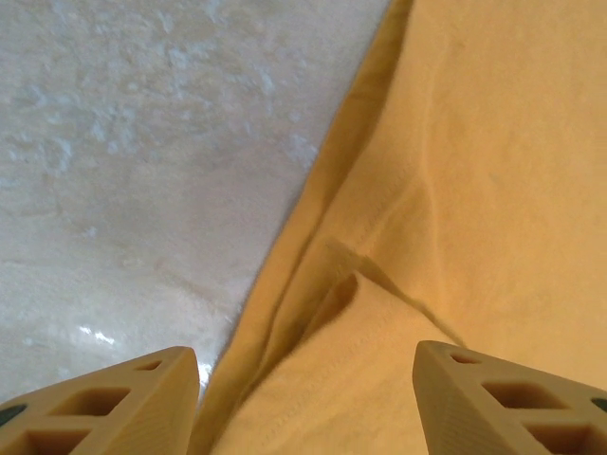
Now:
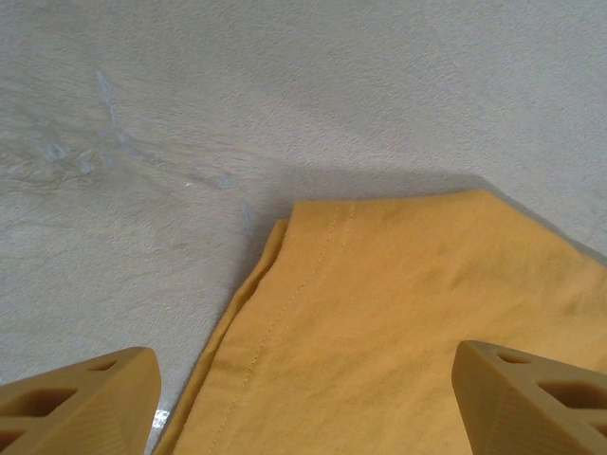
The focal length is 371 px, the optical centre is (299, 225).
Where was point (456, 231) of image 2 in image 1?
out of view
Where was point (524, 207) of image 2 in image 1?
out of view
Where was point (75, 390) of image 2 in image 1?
on the gripper
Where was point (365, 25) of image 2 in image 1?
out of view
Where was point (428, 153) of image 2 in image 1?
out of view
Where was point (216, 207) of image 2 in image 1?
out of view
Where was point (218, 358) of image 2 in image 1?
out of view
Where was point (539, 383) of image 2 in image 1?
on the gripper
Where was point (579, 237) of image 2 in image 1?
out of view
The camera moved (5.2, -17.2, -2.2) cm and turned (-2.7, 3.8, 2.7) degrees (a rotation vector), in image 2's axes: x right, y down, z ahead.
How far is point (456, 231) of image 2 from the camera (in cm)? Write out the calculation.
Same point in image 1: out of view, so can't triangulate
Depth ~ 16.3 cm
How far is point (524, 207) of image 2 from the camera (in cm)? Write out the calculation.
Same point in image 1: out of view, so can't triangulate
Depth ~ 17.4 cm
